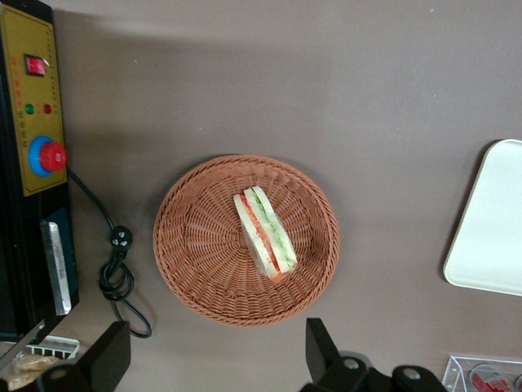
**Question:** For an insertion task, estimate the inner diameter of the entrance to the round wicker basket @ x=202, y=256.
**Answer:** 272 mm

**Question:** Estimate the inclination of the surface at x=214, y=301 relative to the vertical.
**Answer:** 28°

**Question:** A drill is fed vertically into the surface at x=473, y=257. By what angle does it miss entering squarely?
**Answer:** 1°

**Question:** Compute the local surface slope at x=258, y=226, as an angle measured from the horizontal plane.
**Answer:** 49°

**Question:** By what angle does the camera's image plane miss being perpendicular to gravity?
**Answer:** 14°

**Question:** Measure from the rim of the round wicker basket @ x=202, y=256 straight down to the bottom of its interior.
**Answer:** 41 mm

